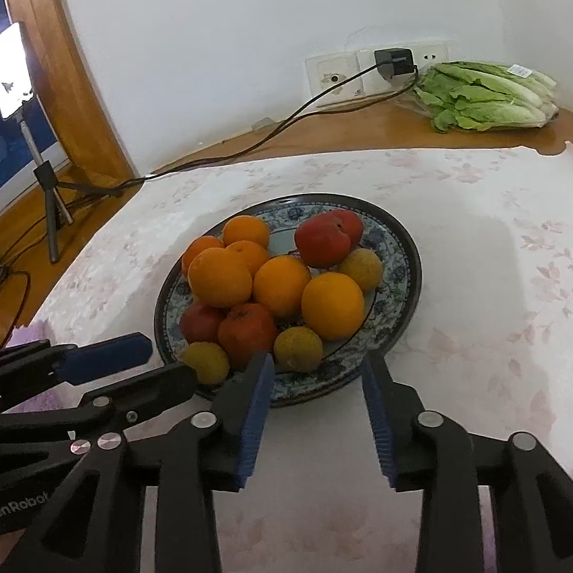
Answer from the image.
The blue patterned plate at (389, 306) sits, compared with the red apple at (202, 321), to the right in the photo.
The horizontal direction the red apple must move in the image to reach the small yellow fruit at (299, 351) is right.
